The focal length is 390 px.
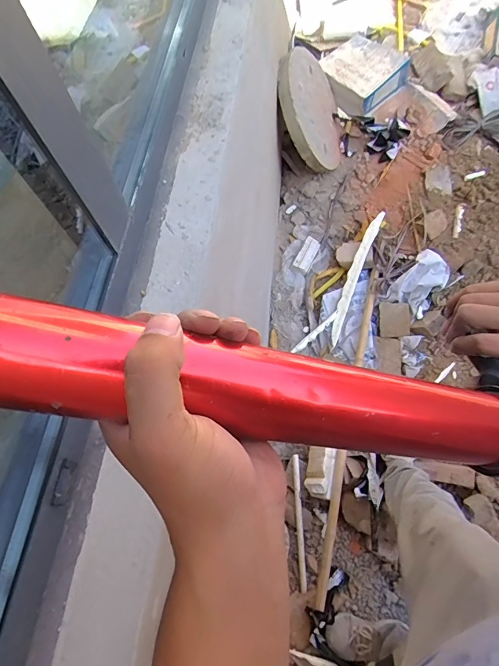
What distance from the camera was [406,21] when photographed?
2106 millimetres

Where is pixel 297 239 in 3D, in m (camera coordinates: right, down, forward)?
(0.218, -0.427, 1.776)

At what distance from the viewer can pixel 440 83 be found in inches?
68.95

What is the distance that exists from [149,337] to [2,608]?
34.7cm

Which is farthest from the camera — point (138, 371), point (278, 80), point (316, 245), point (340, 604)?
point (316, 245)

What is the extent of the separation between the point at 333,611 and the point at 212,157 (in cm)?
125.2

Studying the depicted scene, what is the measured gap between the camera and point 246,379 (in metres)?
0.21

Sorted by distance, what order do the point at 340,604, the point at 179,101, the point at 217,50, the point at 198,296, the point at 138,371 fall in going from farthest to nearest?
the point at 340,604 > the point at 217,50 > the point at 179,101 > the point at 198,296 > the point at 138,371

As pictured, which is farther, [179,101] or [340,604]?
[340,604]

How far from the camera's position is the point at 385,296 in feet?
5.08

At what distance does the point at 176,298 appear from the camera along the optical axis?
536 mm

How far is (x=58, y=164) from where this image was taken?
376mm

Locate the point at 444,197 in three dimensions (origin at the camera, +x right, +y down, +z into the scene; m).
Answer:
(0.854, -0.591, 1.701)

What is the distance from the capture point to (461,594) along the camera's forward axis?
54.4 cm

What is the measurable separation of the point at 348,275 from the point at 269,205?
456mm

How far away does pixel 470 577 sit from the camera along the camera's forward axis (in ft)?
1.78

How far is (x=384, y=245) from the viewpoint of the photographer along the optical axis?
1.68 meters

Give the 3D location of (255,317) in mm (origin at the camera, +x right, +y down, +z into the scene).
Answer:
(25, -65, 1591)

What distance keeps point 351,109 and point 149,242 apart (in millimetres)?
1571

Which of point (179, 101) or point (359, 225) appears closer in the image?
point (179, 101)

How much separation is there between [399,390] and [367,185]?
176.2cm

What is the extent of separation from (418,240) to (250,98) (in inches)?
35.21

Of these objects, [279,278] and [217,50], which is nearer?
[217,50]
